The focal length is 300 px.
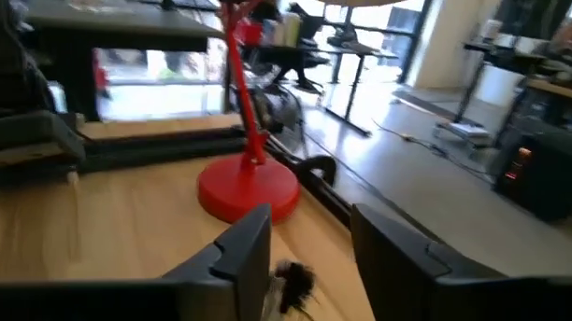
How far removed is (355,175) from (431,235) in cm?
75.4

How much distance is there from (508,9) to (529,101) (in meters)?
0.92

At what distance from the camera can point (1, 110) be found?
345mm

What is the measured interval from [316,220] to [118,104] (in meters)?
2.87

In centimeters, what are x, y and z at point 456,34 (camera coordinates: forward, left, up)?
(472.9, -268.9, 198.5)

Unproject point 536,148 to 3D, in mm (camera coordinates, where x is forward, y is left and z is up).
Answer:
(2325, -1953, 92)

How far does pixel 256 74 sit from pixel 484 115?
3310mm

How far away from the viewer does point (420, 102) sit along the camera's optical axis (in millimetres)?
4704

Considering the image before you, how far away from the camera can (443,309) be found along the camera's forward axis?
0.179 feet

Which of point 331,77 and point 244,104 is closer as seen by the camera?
point 244,104

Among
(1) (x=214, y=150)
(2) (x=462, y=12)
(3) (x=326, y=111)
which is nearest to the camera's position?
(1) (x=214, y=150)

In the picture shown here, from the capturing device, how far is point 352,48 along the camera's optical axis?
2.94 meters

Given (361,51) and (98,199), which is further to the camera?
(361,51)

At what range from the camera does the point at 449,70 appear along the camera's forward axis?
4.99m

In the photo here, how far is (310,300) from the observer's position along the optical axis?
30.5 centimetres

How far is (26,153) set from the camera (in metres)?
0.19

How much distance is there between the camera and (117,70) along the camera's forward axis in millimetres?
3151
